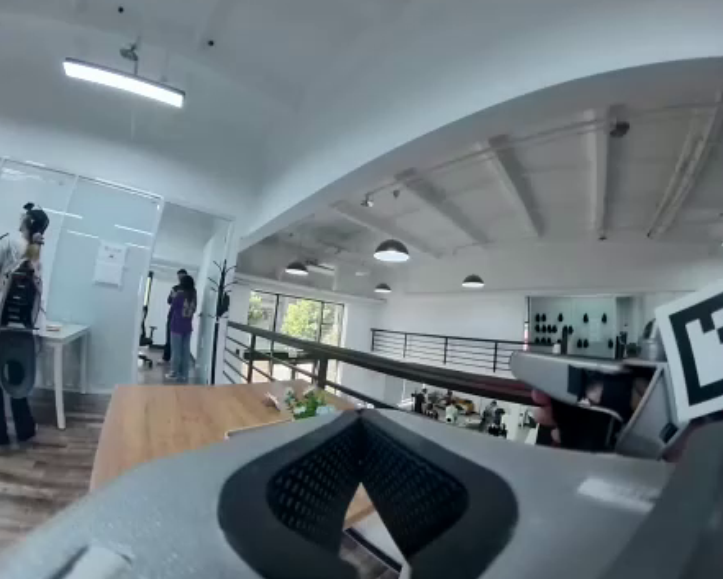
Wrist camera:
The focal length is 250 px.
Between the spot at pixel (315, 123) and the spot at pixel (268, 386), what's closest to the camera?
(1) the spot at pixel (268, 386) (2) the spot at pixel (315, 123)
(1) the spot at pixel (268, 386)
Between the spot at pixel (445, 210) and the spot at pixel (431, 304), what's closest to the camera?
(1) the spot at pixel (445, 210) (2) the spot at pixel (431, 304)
(1) the spot at pixel (445, 210)
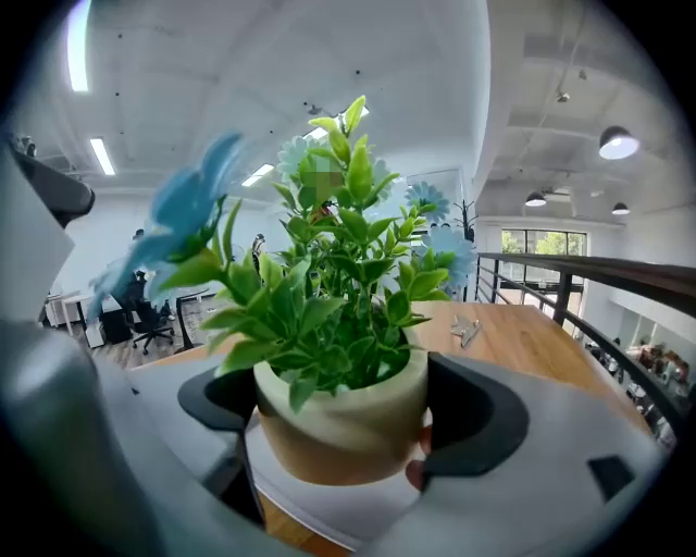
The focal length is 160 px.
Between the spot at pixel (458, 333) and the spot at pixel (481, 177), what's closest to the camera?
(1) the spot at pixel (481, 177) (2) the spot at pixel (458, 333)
(2) the spot at pixel (458, 333)
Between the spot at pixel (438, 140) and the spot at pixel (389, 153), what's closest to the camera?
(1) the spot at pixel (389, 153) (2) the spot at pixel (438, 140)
(2) the spot at pixel (438, 140)
